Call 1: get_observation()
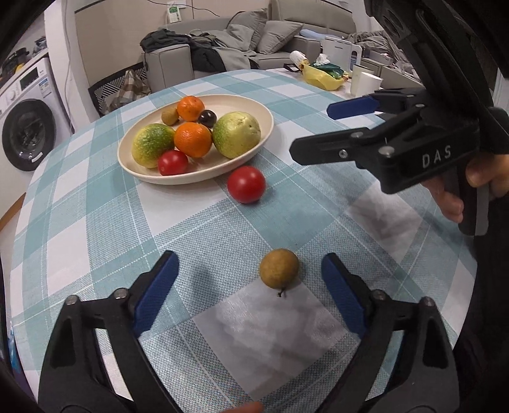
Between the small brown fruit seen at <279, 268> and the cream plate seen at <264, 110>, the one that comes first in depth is the small brown fruit.
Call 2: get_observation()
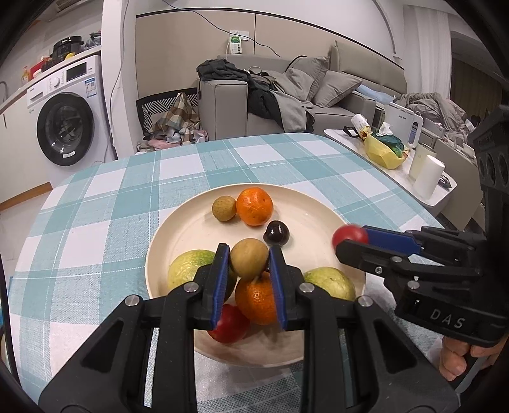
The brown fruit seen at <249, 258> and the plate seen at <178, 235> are 4 inches apart.
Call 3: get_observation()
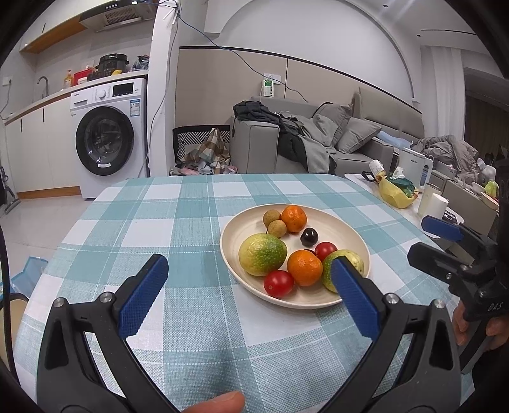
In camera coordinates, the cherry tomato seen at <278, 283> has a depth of 7 inches.
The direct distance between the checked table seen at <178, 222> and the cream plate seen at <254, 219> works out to 5 inches.
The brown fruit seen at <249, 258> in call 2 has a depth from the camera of 4 inches.
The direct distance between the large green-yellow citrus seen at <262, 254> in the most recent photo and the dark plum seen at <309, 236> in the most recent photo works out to 4 inches.
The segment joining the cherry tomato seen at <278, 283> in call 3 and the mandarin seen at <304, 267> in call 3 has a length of 1 inch.
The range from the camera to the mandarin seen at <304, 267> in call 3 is 7 inches.
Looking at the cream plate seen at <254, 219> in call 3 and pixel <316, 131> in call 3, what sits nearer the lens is the cream plate seen at <254, 219> in call 3.
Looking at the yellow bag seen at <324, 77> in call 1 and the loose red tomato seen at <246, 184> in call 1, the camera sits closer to the loose red tomato.
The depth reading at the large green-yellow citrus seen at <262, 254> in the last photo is 7 inches.
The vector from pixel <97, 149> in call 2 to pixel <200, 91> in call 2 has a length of 33 inches.
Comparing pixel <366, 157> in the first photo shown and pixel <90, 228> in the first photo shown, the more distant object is pixel <90, 228> in the first photo shown.
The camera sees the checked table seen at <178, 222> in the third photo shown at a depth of 12 inches.
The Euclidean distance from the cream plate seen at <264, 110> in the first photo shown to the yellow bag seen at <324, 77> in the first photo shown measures 21 inches.
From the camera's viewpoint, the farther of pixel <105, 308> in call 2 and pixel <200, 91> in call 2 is pixel <200, 91> in call 2.
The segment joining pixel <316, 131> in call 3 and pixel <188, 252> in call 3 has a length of 55 inches.
